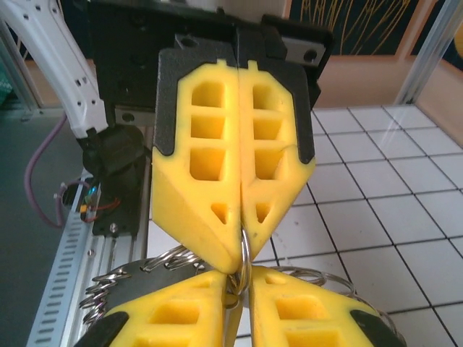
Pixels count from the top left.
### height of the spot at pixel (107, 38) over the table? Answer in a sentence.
It's 14.2 inches up.

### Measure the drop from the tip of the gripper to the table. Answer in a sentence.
I'd estimate 12.3 inches.

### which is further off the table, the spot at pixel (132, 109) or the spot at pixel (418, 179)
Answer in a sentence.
It's the spot at pixel (132, 109).

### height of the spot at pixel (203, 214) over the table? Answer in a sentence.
Its height is 13.3 inches.

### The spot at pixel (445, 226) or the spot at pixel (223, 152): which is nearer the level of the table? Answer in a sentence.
It's the spot at pixel (445, 226).

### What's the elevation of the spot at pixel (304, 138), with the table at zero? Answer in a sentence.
It's 13.5 inches up.

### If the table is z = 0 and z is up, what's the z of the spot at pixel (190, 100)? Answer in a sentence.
Its height is 14.0 inches.

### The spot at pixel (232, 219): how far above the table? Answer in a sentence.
Its height is 13.2 inches.

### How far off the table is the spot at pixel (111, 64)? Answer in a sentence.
Its height is 13.8 inches.

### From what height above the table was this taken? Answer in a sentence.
It's 15.9 inches up.

